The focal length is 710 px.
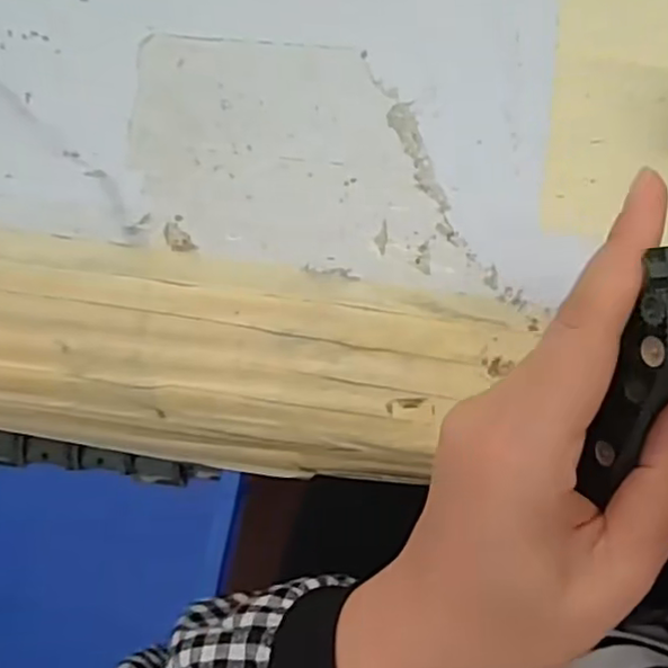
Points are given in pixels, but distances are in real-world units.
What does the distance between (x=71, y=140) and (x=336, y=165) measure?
10.7cm

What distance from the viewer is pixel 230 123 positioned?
296mm

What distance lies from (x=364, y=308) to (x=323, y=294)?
0.016 m

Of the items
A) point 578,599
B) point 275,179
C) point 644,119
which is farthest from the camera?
point 275,179

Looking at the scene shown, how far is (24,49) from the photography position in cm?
32.1

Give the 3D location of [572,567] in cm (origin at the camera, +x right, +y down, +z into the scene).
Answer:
(6.3, 6.1, 17.5)

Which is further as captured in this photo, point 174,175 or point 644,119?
point 174,175

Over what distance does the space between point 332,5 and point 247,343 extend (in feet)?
0.452

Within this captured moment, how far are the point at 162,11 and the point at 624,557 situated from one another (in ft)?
0.883

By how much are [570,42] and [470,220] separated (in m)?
0.080

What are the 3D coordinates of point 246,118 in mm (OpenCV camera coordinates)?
(-31, -84, 294)

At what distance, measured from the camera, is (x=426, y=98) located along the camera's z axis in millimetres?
275

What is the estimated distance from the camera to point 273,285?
0.915ft

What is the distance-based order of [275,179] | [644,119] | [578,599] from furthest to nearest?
[275,179] → [644,119] → [578,599]

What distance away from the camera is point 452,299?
0.865 ft

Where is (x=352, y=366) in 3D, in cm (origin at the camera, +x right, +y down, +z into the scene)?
(0.9, 1.2, 26.6)

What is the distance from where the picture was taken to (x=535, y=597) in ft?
0.567

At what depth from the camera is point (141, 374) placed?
28.8 cm

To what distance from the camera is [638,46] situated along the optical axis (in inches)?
10.00

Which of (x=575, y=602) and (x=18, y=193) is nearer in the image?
(x=575, y=602)

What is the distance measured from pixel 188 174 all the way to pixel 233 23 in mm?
63

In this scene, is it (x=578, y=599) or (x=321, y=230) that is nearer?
(x=578, y=599)

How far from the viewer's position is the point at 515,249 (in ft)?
0.851
